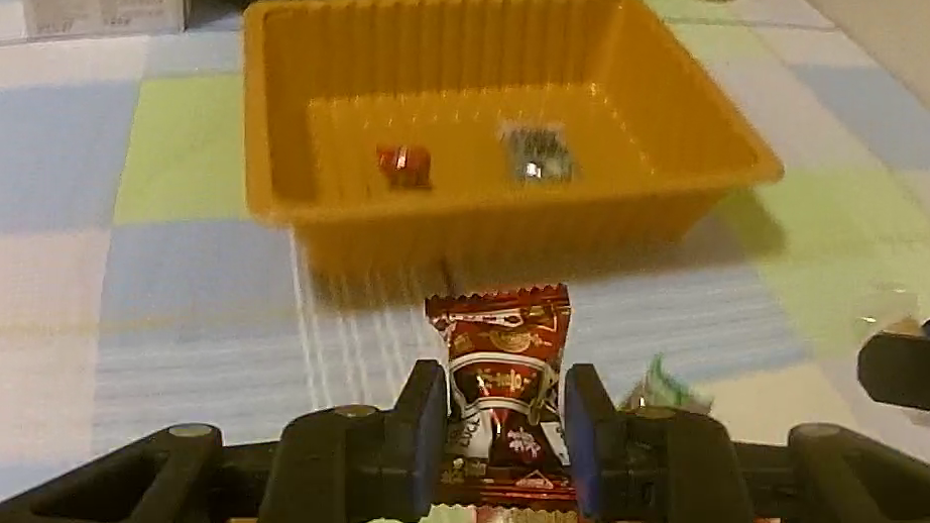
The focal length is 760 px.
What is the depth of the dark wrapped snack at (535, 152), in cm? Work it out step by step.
True span ≈ 3.6 cm
Endpoints: (508, 153), (570, 152)
Span in pixels = √((570 - 508)² + (153 - 152)²) = 62 px
Distance = focal length · true span / span in pixels = 760 · 3.6 / 62 = 44.1 cm
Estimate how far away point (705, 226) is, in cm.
43.5
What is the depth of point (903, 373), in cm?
16.6
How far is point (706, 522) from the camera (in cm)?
7.3
